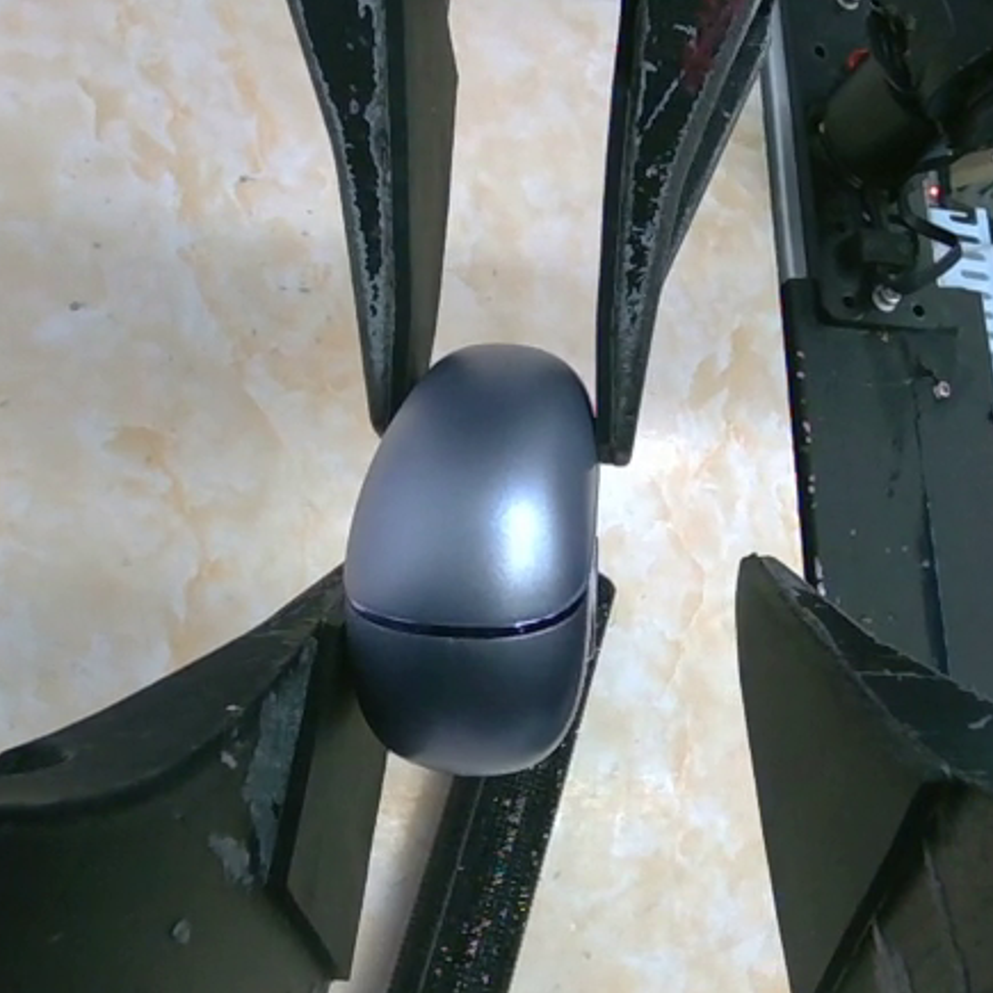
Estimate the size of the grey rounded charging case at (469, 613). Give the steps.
Physical span ~ 5.2 cm
Edges: (466, 775), (474, 348)
Apparent span = sqrt((474 - 466)**2 + (775 - 348)**2) = 427 px
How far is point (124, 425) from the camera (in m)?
0.360
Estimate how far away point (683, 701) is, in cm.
40.6
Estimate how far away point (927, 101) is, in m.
0.408
